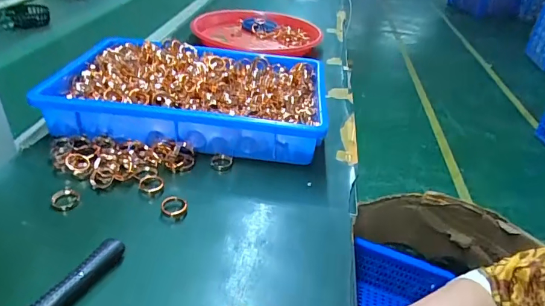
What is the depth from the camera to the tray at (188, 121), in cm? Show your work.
Opposite edges: (28, 91), (328, 125)
Physical size across the line of sight ~ 43.8 cm
Size in pixels = sqrt((328 - 28)**2 + (125 - 91)**2) = 302 px
Focal length ~ 400 px
Distance = focal length * physical size / size in pixels = 400 * 43.8 / 302 = 58.0 cm
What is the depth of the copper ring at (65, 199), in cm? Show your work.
Opposite edges: (50, 200), (80, 200)
Physical size across the line of sight ~ 3.1 cm
Size in pixels = 80 - 50 = 30 px
Distance = focal length * physical size / size in pixels = 400 * 3.1 / 30 = 41.3 cm
